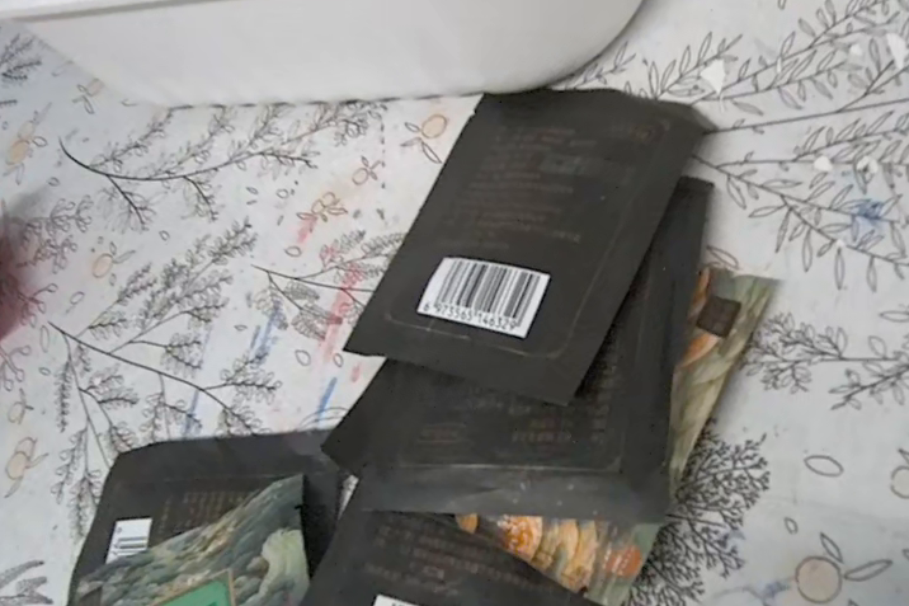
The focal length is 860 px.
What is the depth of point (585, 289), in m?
0.20
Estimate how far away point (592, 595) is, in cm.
18.0
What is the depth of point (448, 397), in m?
0.21
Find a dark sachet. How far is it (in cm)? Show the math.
Position in the image: (517, 262)
Opposite edges: (456, 377), (610, 90)
Apparent span = sqrt((610 - 456)^2 + (377 - 90)^2) = 326 px
True span: about 8.4 cm
Depth = focal length * true span / apparent span = 860 * 8.4 / 326 = 22.2 cm
